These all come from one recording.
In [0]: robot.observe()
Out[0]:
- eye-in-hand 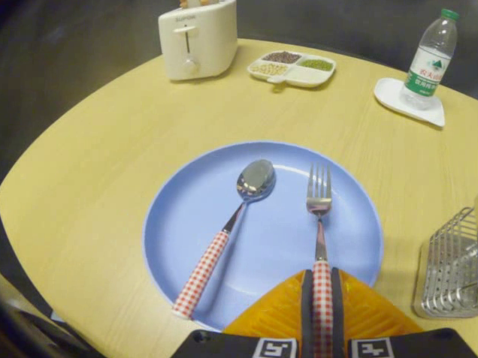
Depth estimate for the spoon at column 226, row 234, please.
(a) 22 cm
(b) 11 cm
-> a
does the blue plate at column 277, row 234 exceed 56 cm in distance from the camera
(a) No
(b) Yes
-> a
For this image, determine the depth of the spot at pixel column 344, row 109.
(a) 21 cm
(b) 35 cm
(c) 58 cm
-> b
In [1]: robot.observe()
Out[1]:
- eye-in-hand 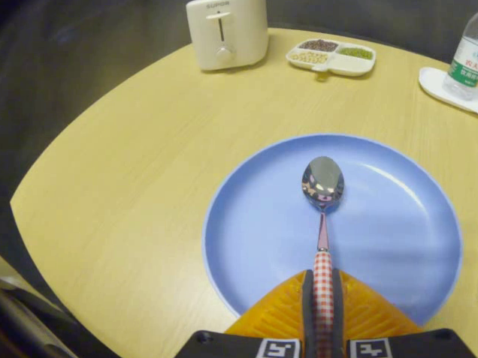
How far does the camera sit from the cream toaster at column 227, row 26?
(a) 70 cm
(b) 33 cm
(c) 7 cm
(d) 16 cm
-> b
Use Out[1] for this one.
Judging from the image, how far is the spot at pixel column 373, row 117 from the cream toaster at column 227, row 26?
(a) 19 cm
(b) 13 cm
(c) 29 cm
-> c
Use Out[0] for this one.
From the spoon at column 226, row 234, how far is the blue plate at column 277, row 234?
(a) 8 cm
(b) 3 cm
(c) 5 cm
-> c
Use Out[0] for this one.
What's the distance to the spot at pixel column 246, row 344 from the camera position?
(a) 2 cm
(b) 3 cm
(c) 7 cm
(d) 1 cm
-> c
